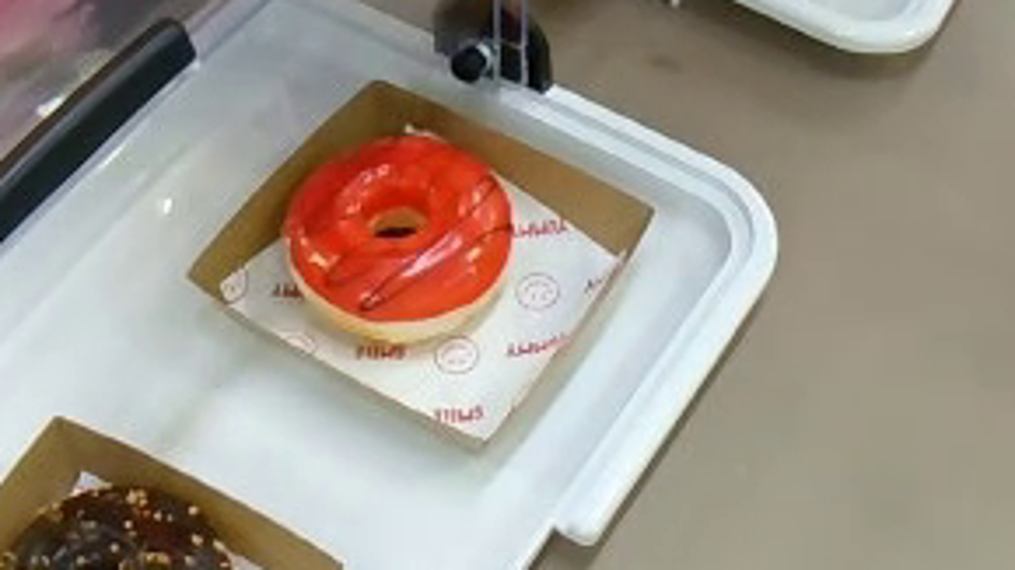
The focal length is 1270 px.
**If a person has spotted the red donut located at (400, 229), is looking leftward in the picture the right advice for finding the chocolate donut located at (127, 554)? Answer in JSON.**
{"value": "yes"}

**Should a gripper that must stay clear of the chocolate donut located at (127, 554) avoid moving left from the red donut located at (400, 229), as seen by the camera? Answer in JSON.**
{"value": "yes"}

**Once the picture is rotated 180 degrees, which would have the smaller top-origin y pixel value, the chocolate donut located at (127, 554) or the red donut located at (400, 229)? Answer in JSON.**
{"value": "the chocolate donut"}

